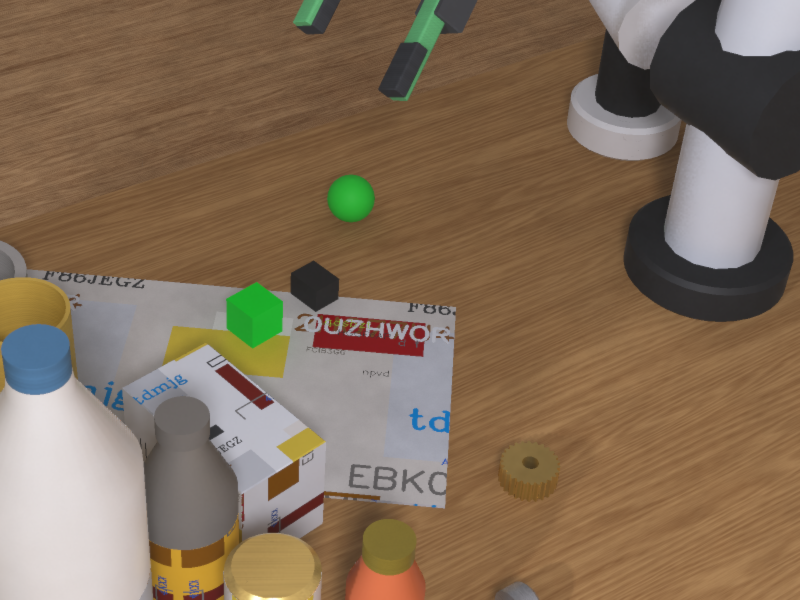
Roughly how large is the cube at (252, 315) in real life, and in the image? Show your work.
True span ≈ 4.7 cm
Opposite edges: (229, 329), (280, 300)
Span in pixels = √((280 − 229)² + (329 − 300)²) = 59 px
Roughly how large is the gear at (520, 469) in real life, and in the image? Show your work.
True span ≈ 4.1 cm
Opposite edges: (499, 466), (558, 476)
Span in pixels = √((558 − 499)² + (476 − 466)²) = 60 px
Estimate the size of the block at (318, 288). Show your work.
True span ≈ 3.8 cm
Opposite edges: (295, 271), (334, 300)
Span in pixels = √((334 − 295)² + (300 − 271)²) = 49 px
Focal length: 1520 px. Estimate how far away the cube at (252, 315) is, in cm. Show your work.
Depth = focal length × true span / span in pixels = 1520 × 4.7 / 59 = 121.1 cm
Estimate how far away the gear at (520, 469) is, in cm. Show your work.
Depth = focal length × true span / span in pixels = 1520 × 4.1 / 60 = 103.9 cm
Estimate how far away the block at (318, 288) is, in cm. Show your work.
Depth = focal length × true span / span in pixels = 1520 × 3.8 / 49 = 117.9 cm
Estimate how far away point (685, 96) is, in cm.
112.3
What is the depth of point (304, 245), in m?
1.245
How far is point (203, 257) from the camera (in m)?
1.226
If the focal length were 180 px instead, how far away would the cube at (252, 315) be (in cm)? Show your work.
Depth = focal length × true span / span in pixels = 180 × 4.7 / 59 = 14.3 cm
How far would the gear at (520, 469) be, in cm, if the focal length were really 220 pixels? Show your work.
Depth = focal length × true span / span in pixels = 220 × 4.1 / 60 = 15.0 cm
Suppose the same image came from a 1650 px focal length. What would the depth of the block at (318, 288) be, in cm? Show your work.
Depth = focal length × true span / span in pixels = 1650 × 3.8 / 49 = 128.0 cm
